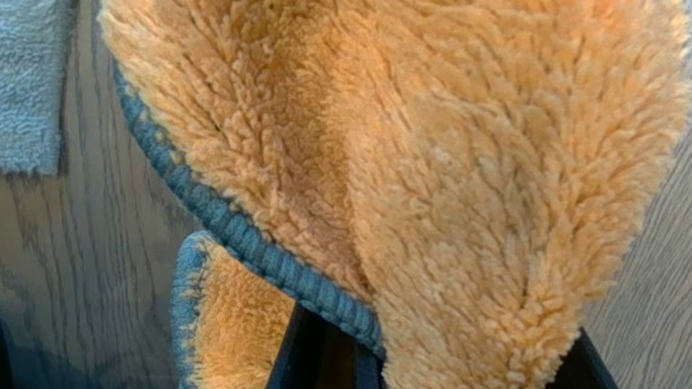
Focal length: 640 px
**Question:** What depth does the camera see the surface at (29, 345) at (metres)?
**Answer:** around 0.520 metres

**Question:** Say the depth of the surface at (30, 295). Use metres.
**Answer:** around 0.503 metres

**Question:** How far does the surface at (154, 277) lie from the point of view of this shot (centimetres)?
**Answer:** around 49.0 centimetres

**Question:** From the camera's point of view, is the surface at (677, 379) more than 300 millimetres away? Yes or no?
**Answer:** yes

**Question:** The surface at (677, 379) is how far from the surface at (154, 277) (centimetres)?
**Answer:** around 43.1 centimetres

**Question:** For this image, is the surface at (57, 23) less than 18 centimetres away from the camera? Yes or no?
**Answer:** no

